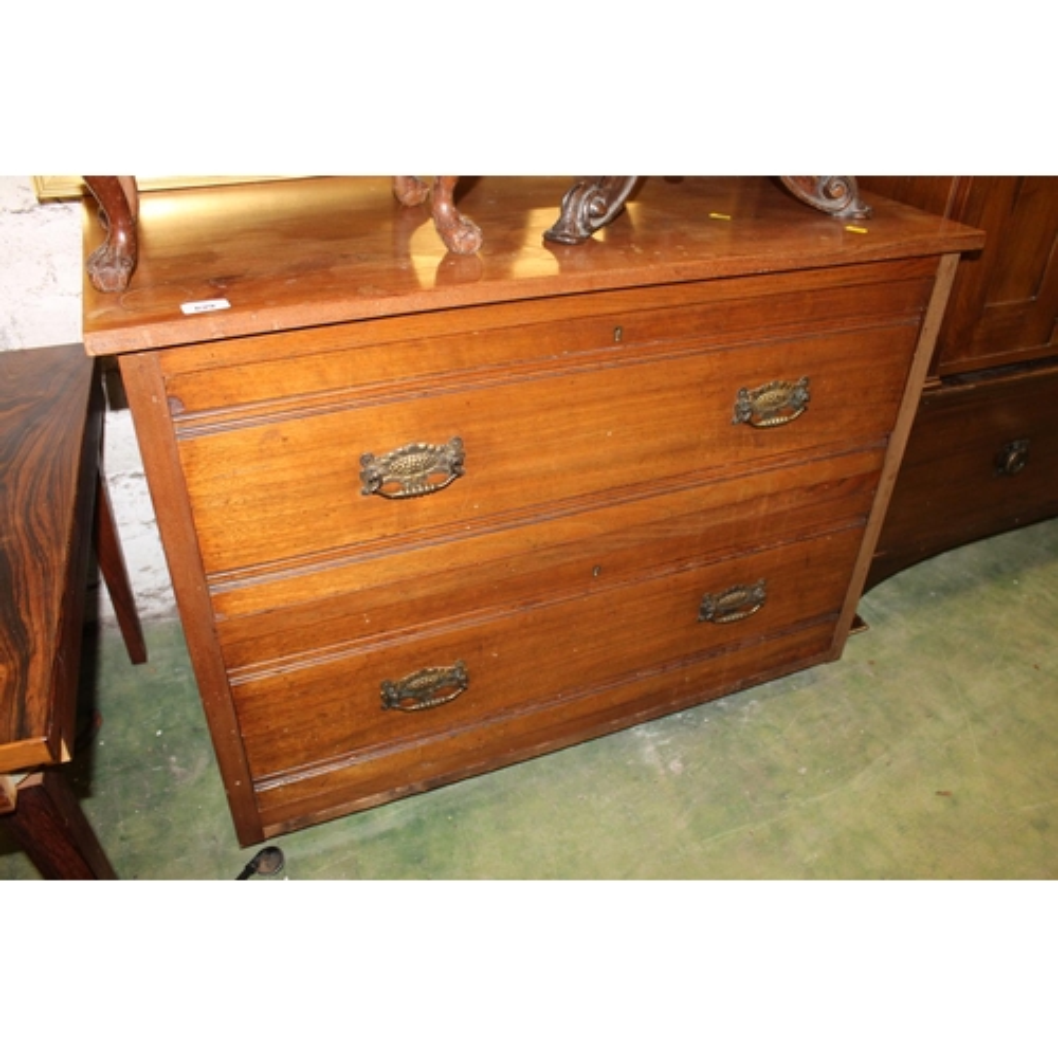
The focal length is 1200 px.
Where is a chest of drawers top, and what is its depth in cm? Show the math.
Location: (415, 274)
Endpoints: (85, 286), (980, 235)
Size in pixels = √((980 - 85)² + (286 - 235)²) = 896 px
Real size ≈ 106.4 cm
Distance = focal length · real size / size in pixels = 1200 · 106.4 / 896 = 142.5 cm
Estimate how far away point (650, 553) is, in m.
1.65
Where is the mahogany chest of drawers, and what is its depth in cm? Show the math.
Location: (504, 464)
Endpoints: (161, 534), (923, 375)
Size in pixels = √((923 - 161)² + (534 - 375)²) = 778 px
Real size ≈ 97.8 cm
Distance = focal length · real size / size in pixels = 1200 · 97.8 / 778 = 150.8 cm
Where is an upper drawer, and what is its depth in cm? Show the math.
Location: (534, 335)
Endpoints: (172, 386), (927, 284)
Size in pixels = √((927 - 172)² + (386 - 284)²) = 762 px
Real size ≈ 87.8 cm
Distance = focal length · real size / size in pixels = 1200 · 87.8 / 762 = 138.3 cm
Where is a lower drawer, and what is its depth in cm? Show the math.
Location: (530, 561)
Endpoints: (219, 637), (872, 479)
Size in pixels = √((872 - 219)² + (637 - 479)²) = 672 px
Real size ≈ 87.5 cm
Distance = focal length · real size / size in pixels = 1200 · 87.5 / 672 = 156.2 cm
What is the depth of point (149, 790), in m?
1.74
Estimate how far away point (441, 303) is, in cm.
130.3
